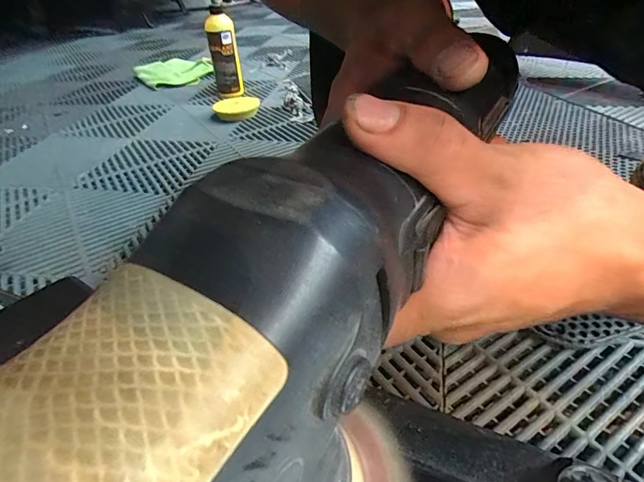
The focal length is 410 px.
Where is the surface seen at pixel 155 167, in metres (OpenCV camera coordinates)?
(-0.288, -0.127, 0.707)

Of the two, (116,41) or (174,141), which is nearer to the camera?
(174,141)

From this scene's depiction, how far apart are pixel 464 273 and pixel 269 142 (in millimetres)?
663

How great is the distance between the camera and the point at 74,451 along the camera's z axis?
0.070 metres

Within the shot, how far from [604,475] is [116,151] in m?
0.814

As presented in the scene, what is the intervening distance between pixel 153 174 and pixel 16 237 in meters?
0.217

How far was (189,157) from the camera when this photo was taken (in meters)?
0.735

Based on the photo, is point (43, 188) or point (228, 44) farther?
point (228, 44)

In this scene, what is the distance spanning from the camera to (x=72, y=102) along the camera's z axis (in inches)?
39.79

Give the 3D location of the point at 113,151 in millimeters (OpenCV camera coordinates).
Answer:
(-388, -167, 762)

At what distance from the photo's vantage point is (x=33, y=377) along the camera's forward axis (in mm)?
82

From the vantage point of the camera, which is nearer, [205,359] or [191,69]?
[205,359]

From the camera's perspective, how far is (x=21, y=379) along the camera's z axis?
0.082 metres

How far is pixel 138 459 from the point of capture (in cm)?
7.1

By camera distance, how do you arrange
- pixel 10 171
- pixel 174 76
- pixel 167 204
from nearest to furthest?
pixel 167 204 → pixel 10 171 → pixel 174 76

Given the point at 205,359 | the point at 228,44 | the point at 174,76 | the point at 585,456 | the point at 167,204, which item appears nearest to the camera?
the point at 205,359

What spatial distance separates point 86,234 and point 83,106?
1.904ft

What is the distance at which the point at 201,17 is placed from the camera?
6.959ft

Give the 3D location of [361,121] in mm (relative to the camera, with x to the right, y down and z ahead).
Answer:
(12, -38, 129)

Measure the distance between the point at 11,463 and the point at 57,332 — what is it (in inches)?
1.51

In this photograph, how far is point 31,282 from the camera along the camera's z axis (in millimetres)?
491

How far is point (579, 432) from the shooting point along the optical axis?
30.5 centimetres

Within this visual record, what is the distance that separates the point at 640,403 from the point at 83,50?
6.274ft
